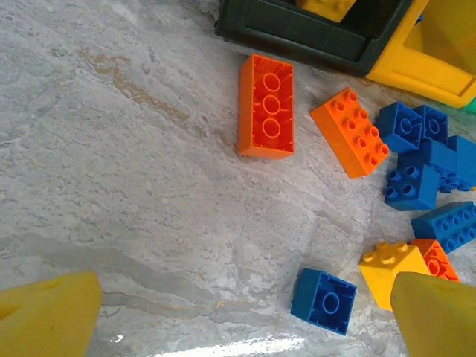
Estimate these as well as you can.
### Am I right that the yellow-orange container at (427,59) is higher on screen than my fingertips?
Yes.

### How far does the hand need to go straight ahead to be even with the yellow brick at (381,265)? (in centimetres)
Roughly 9.2 cm ahead of the tips.

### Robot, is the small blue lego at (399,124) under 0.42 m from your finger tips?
yes

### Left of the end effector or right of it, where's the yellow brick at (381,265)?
Right for the yellow brick at (381,265).

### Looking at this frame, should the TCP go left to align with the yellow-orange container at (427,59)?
no

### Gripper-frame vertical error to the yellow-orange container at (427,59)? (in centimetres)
You'd move 5.8 cm up.

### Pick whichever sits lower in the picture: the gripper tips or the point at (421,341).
In the picture, the point at (421,341) appears lower than the gripper tips.

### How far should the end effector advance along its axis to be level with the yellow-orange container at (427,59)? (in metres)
Something like 0.177 m.

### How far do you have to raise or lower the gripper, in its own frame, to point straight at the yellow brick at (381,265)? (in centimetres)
Go 7.4 cm down.

